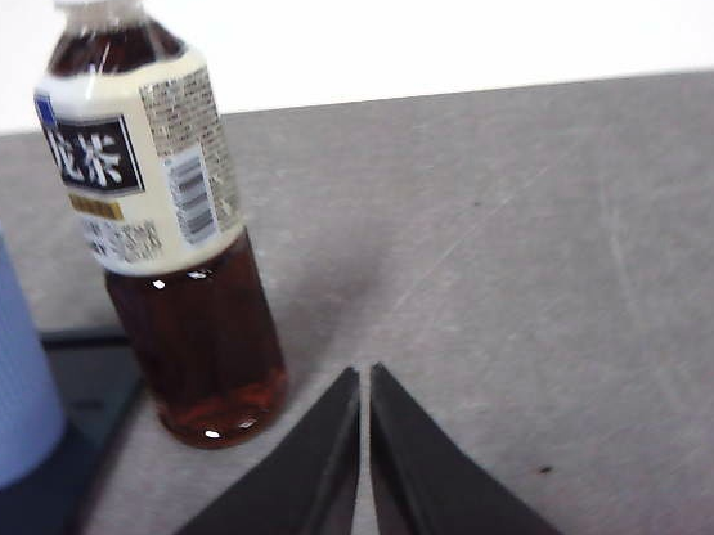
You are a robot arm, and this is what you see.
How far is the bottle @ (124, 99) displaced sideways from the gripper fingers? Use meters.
left by 0.074
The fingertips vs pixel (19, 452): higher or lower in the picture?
higher
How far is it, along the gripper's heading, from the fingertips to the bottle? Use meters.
0.081
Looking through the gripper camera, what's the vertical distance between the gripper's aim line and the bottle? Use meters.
up by 0.049
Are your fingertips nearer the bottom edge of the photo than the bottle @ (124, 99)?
yes
